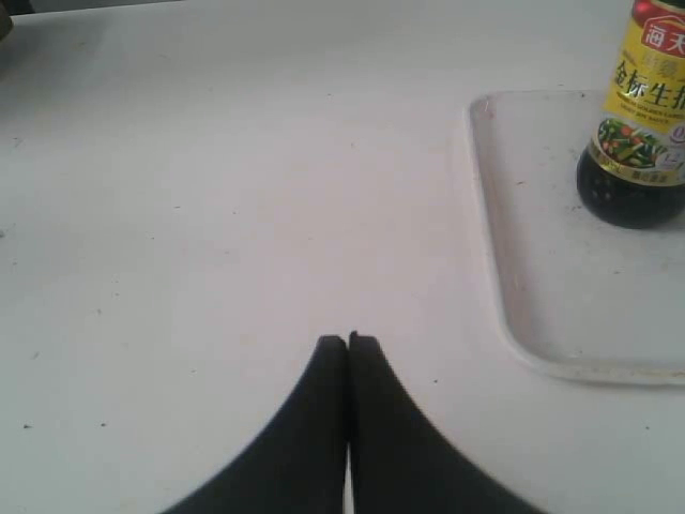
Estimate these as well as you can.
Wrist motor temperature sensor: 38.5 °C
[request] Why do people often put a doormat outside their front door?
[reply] It lets people wipe dirt and water off their shoes before going inside.
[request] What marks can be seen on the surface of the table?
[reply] The pale tabletop is scattered with small dark specks.
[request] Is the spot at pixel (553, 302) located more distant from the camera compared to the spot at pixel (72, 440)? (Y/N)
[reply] Y
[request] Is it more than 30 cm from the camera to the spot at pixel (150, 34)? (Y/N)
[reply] Y
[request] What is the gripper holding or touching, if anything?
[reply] Nothing
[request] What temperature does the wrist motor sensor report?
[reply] The wrist motor sensor reports 38.5 °C.
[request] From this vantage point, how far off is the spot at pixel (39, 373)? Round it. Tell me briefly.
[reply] The camera is 27 cm from the spot at pixel (39, 373).
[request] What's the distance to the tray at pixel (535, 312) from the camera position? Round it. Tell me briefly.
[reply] I'd estimate 28 cm.
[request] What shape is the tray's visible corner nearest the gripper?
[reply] Rounded
